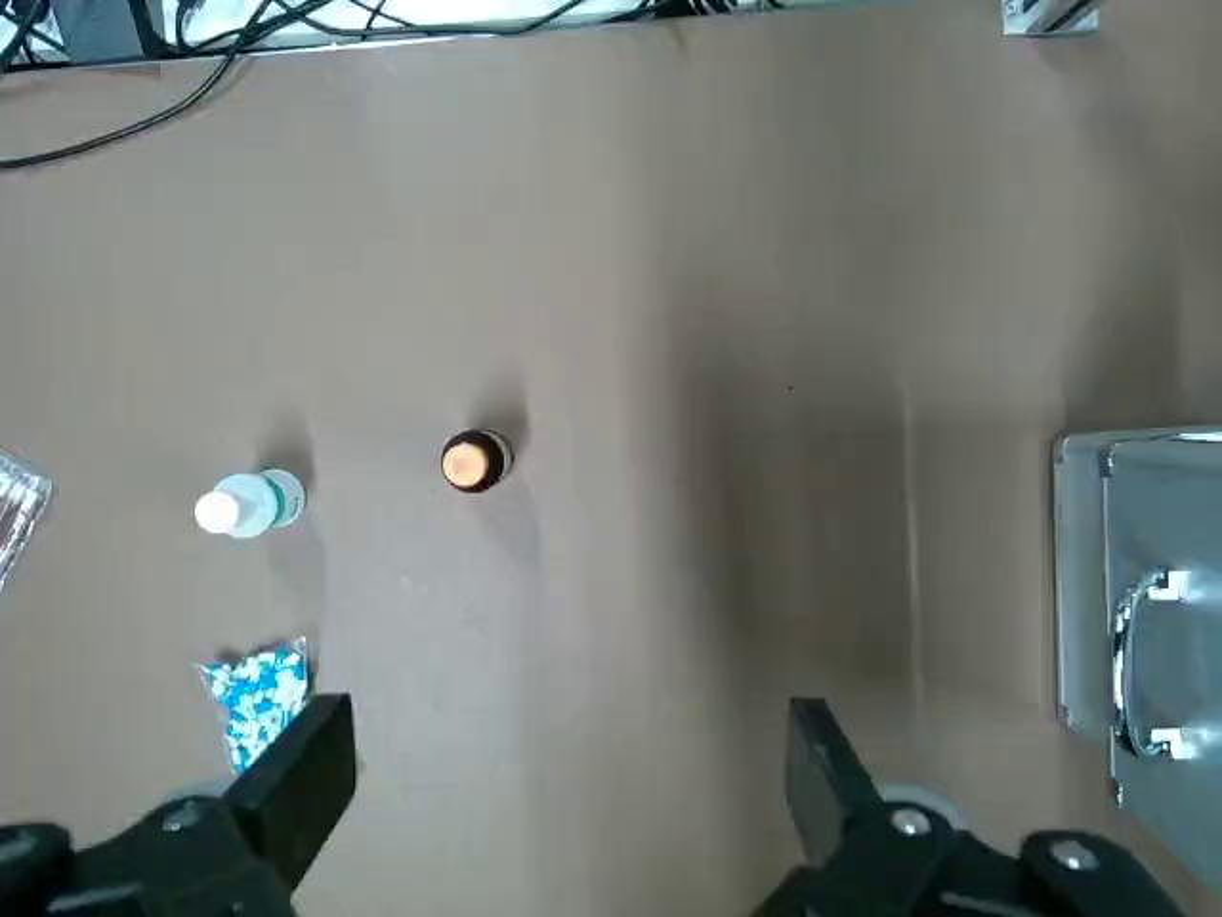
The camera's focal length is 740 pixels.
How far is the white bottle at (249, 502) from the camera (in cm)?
53.4
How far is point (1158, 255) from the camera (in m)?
0.606
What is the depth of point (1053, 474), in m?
0.613
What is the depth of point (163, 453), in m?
0.593
